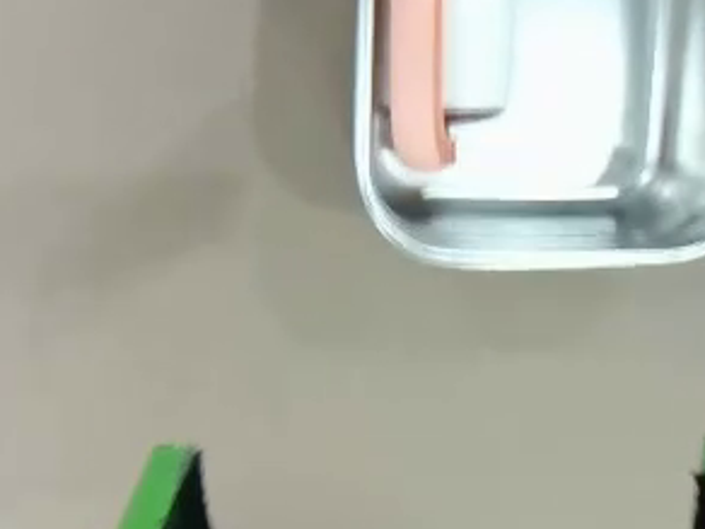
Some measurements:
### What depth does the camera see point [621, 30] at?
29.5 centimeters

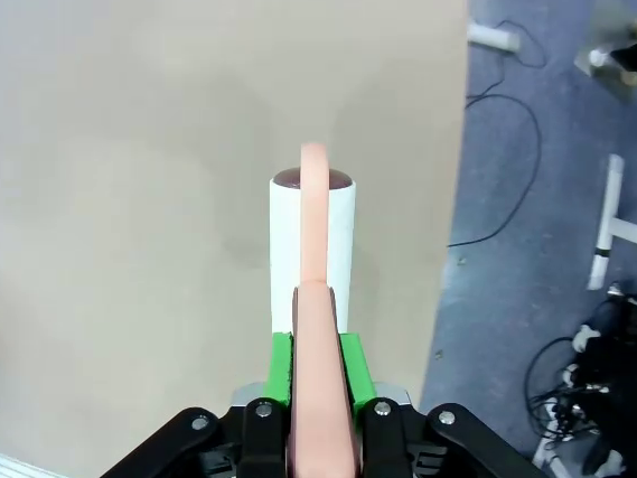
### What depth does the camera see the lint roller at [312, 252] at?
18.1 centimeters

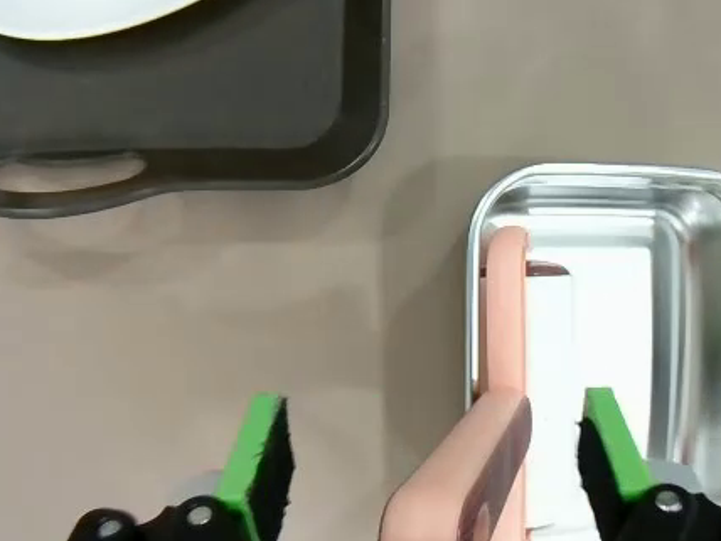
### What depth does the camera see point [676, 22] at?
26.3 centimeters

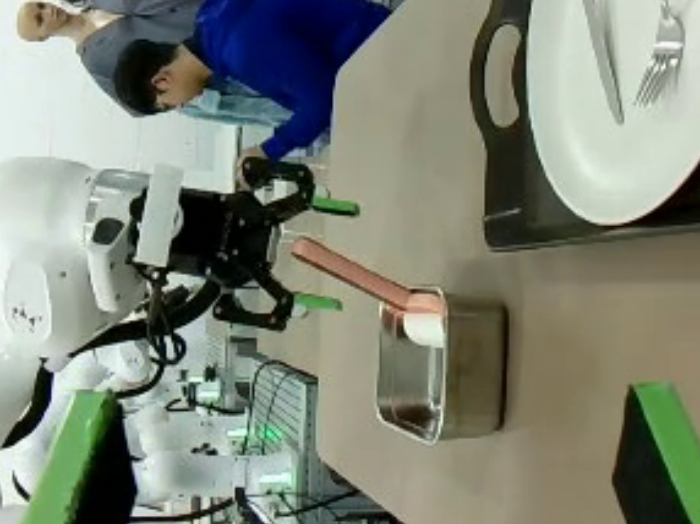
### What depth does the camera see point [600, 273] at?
56.4 centimeters

